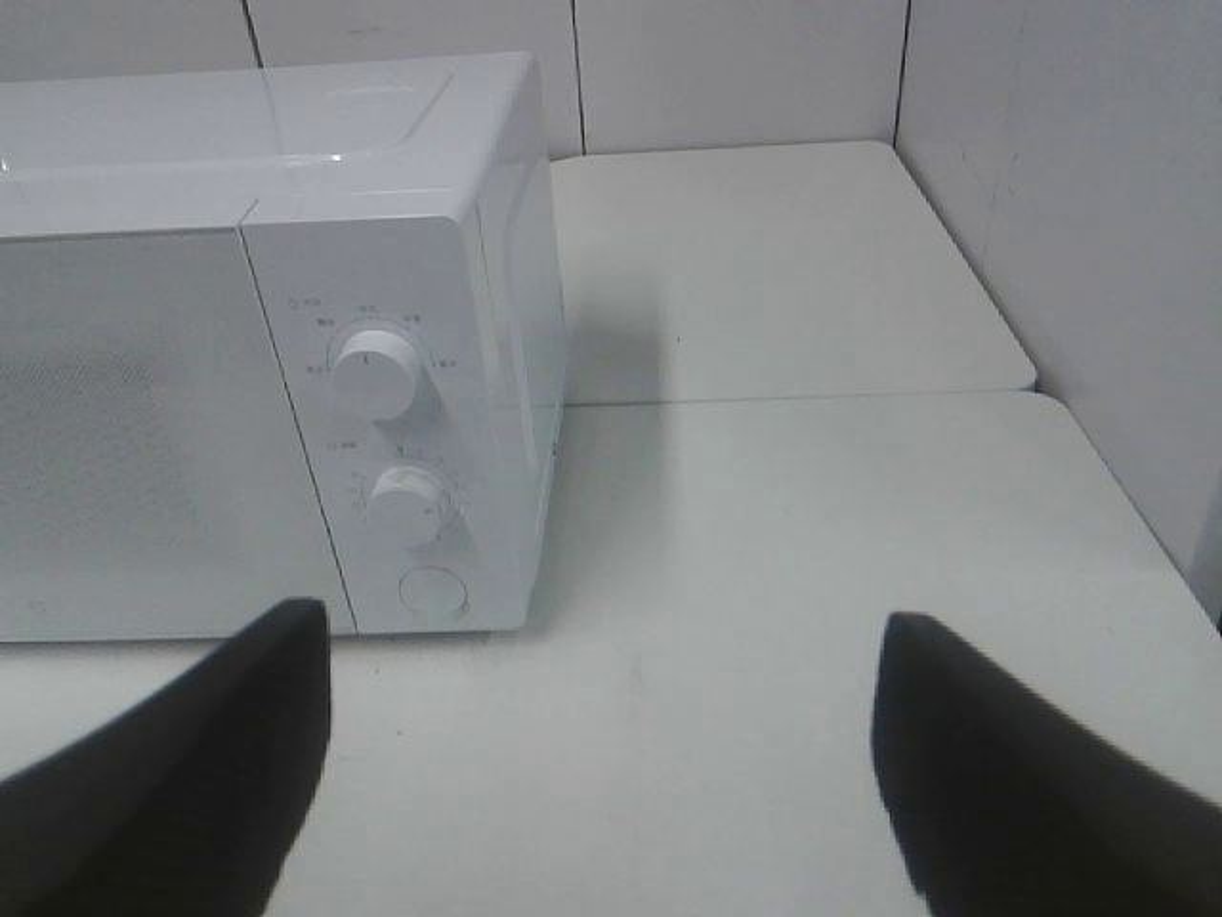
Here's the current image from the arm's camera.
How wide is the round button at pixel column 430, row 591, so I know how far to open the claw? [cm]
Approximately 3.5 centimeters

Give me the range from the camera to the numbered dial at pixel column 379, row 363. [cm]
Approximately 40.2 centimeters

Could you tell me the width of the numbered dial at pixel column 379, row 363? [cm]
Approximately 3.5 centimeters

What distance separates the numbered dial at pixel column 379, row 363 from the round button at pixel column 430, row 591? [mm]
Approximately 145 millimeters

